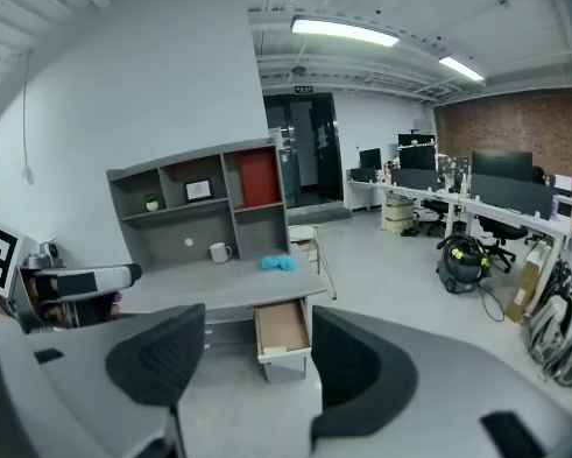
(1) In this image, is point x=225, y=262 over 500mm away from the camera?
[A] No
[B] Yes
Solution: B
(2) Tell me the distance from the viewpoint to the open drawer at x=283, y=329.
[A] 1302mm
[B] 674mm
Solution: B
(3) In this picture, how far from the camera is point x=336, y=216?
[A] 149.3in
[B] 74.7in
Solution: A
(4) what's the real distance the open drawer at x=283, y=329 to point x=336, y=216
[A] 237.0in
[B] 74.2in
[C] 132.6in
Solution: C
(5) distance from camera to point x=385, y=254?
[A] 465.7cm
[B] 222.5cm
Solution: B
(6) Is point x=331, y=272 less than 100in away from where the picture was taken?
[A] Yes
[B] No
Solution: A
